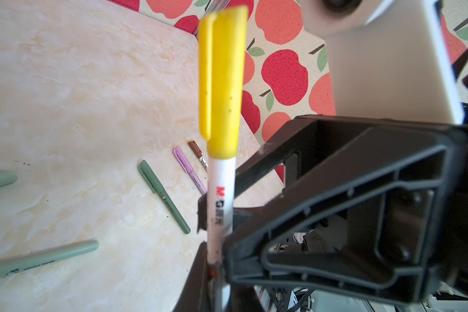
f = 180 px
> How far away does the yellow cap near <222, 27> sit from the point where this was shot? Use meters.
The yellow cap near <222, 27> sits about 0.050 m away.
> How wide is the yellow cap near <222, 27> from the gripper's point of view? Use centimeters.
Close to 1.3 cm.
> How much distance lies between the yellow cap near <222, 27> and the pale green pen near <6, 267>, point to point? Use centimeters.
25.9 cm
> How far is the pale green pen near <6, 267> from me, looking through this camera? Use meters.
The pale green pen near <6, 267> sits about 0.162 m away.
